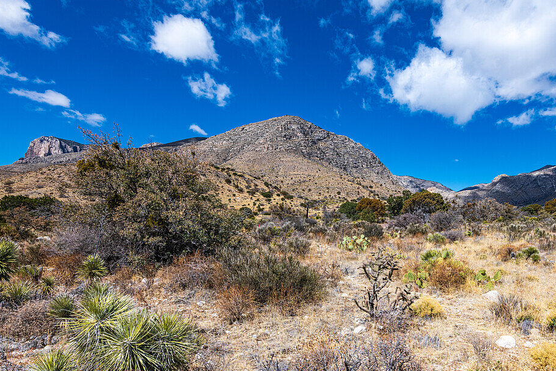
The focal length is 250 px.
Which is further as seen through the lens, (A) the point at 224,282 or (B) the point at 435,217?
(B) the point at 435,217

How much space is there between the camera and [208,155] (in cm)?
7835

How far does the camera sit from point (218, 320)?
4725 millimetres

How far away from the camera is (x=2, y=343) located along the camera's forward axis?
3.85 metres

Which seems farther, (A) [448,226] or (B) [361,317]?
(A) [448,226]

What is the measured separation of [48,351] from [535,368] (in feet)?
21.1

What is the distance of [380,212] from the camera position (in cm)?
2453

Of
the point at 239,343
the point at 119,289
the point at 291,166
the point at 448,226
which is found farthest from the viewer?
the point at 291,166

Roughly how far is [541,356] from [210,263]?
6882 millimetres

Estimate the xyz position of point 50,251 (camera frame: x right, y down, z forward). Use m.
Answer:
(-7.43, 2.20, 8.58)

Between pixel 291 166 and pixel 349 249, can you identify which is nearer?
pixel 349 249

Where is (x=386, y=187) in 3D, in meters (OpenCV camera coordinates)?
(32.10, 1.00, 71.64)

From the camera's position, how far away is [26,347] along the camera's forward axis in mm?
3859

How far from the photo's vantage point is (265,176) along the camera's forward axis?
64.5 metres

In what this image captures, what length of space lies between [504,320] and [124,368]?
5.60 meters

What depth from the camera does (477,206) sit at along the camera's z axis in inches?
804

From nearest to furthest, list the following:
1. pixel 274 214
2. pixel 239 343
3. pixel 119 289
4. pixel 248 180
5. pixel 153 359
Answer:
pixel 153 359 < pixel 239 343 < pixel 119 289 < pixel 274 214 < pixel 248 180

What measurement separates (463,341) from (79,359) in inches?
203

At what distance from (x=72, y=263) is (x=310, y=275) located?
707 cm

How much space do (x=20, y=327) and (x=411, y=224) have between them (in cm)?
1743

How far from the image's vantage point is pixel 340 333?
3982mm

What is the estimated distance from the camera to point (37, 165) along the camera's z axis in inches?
2967

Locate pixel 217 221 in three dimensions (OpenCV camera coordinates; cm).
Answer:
(-211, 131, 896)
